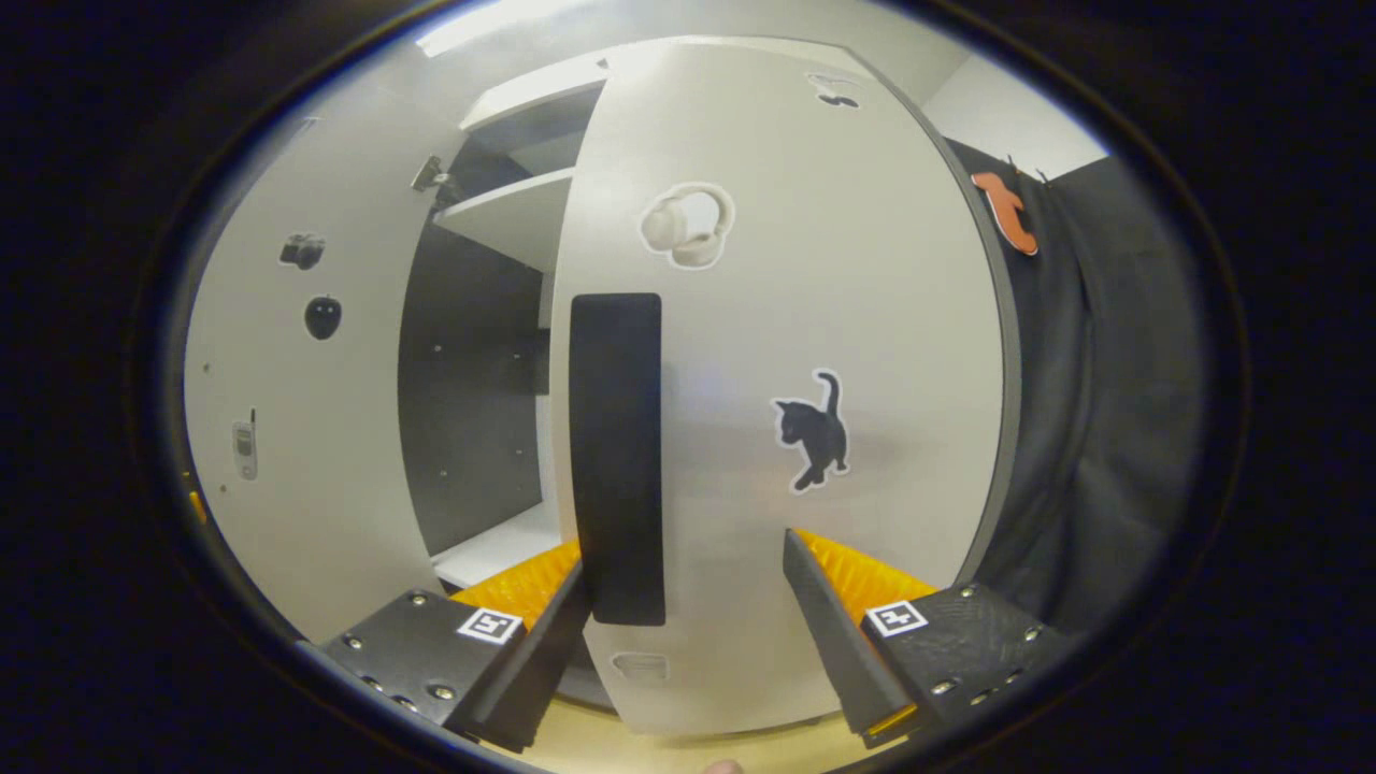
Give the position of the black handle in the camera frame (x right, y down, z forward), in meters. [-0.025, -0.029, 0.110]
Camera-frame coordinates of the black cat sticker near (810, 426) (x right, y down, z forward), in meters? [0.054, 0.015, 0.145]
